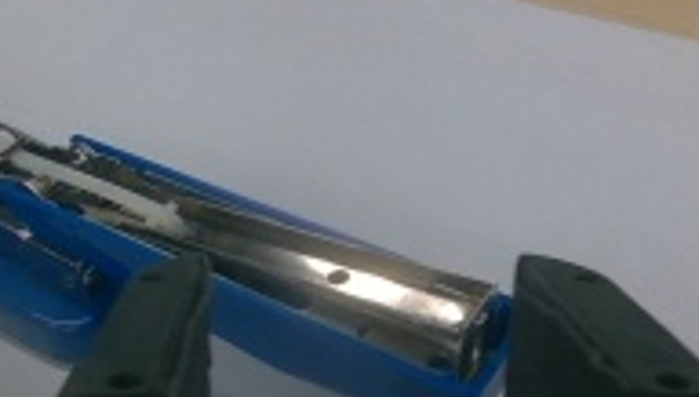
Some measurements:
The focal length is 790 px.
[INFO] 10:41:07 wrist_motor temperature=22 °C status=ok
> What's the distance from my viewpoint to the stapler near [121, 245]? I need it in inches. Tell me briefly.
Depth: 6.1 inches.
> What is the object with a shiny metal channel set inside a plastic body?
It is a stapler, opened up so its inside shows.
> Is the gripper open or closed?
It is open.
> Of pixel [642, 92] and pixel [620, 271], which one is farther from the camera? Answer in a sentence.
Pixel [642, 92] is the farther one.
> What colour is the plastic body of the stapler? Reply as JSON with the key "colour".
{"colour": "blue"}
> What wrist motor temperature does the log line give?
The log line gives a wrist motor temperature of 22 °C.
